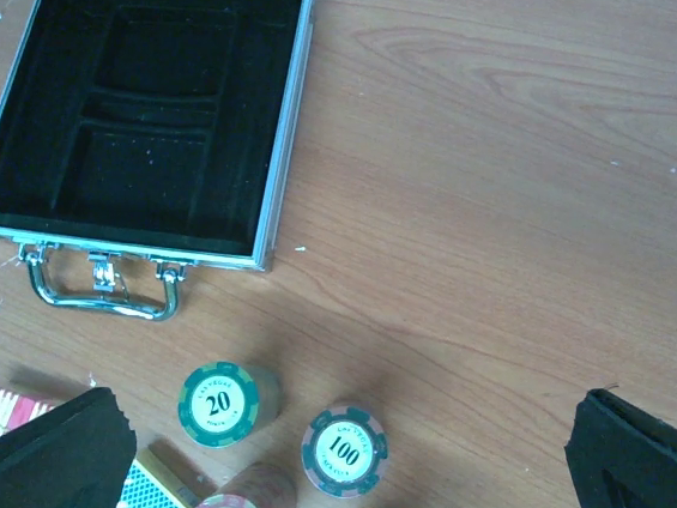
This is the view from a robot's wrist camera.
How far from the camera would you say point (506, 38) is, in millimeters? 333 millimeters
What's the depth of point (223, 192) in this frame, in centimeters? 30.3 centimeters
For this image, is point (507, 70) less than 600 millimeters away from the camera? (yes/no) Yes
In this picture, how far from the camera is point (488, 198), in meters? 0.307 meters
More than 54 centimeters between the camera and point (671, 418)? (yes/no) No
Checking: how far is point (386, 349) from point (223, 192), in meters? 0.143 meters
